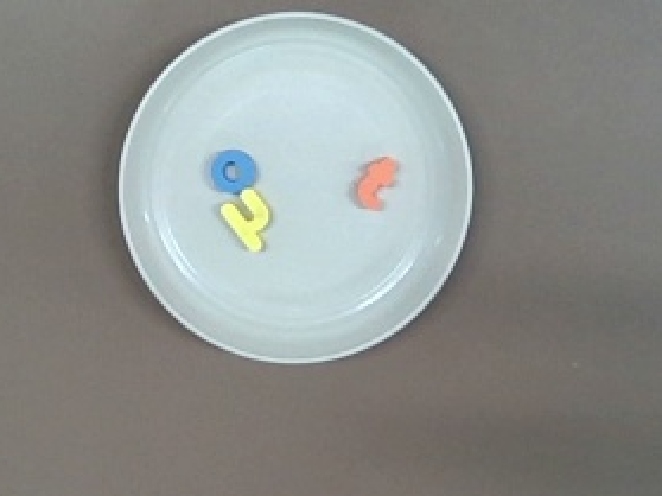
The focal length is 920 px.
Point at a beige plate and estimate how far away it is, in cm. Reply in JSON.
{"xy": [302, 304], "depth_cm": 55.5}
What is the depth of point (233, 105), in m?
0.525
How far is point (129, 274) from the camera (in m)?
0.558
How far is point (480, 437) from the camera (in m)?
0.582
